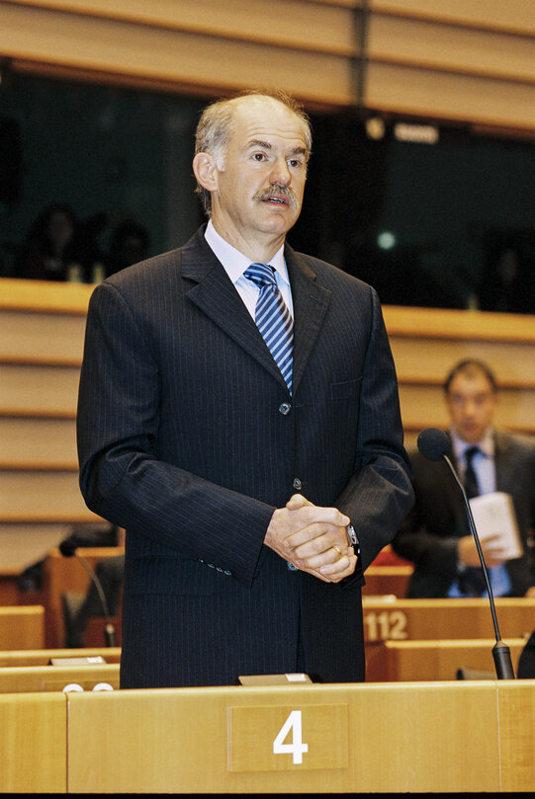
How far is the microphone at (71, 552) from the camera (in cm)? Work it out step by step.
Edges: (63, 540), (115, 644)
Real span parallel to the image plane ≈ 35.1 cm
Span in pixels = sqrt((115 - 63)^2 + (644 - 540)^2) = 116 px
Focal length ≈ 2100 px
Distance from the camera = focal length * real span / span in pixels = 2100 * 35.1 / 116 = 635.4 cm
